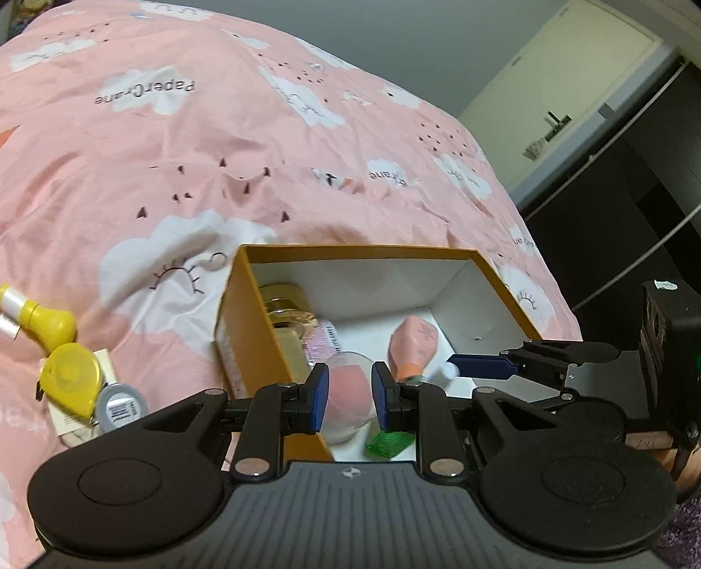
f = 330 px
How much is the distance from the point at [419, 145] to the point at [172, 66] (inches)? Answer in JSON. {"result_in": 29}
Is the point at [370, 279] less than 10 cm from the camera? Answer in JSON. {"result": false}
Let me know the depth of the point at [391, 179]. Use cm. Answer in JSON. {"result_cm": 67}
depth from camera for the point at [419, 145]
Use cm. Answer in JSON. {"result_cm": 93}
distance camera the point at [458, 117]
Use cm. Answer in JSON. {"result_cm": 246}
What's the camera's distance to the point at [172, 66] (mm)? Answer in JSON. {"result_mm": 405}
